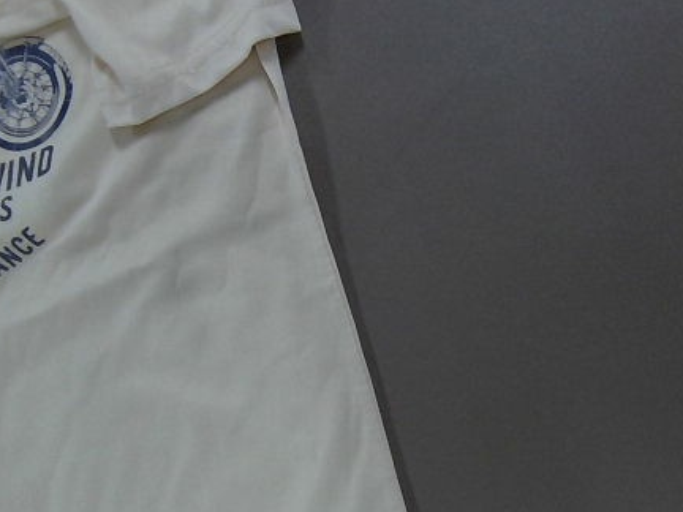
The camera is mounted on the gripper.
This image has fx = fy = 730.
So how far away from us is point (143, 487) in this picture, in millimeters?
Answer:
That's 307 millimeters.
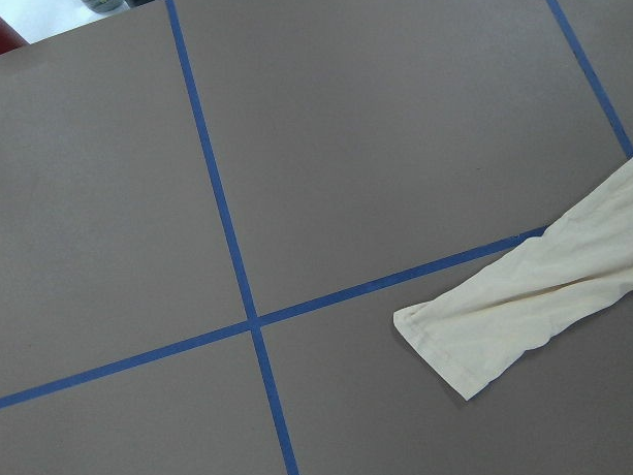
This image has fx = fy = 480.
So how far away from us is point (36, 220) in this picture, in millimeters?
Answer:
That's 511 millimeters.
